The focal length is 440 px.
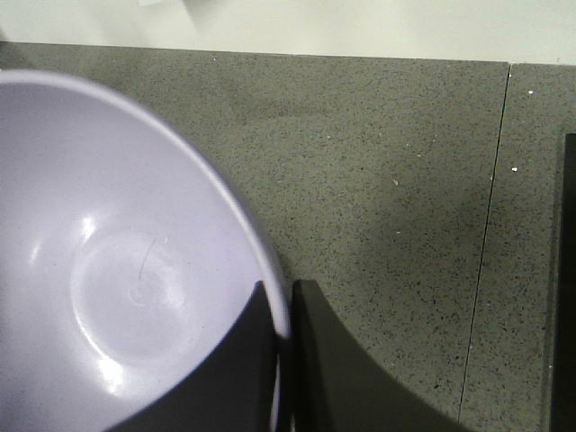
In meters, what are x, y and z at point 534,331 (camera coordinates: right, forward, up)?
(0.191, 0.354, -0.102)

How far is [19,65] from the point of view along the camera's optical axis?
0.782 m

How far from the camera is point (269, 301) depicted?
0.101m

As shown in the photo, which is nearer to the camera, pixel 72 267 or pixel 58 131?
pixel 58 131

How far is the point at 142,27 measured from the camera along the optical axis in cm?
68.2

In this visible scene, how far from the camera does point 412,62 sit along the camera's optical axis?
55.1cm

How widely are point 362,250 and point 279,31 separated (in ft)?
1.085

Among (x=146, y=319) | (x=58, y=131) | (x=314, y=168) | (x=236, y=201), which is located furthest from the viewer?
(x=314, y=168)

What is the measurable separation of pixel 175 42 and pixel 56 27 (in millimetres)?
236

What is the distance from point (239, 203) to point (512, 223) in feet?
1.199

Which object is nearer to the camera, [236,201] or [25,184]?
[236,201]

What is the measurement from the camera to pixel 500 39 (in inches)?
19.46

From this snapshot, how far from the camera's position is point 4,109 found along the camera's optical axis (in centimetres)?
12.6

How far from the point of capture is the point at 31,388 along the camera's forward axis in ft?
0.499

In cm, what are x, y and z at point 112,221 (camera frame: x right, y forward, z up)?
(-6.2, 15.6, -0.7)

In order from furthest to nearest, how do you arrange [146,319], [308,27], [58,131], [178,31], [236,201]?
[178,31], [308,27], [146,319], [58,131], [236,201]

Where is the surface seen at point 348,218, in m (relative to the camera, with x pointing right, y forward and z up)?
(0.059, 0.451, -0.017)

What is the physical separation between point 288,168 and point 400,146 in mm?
125

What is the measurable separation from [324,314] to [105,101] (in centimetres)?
7.8

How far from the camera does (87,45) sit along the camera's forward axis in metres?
0.762

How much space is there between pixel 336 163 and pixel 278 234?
0.343ft

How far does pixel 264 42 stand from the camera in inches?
24.39

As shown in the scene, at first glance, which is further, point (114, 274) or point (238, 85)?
point (238, 85)
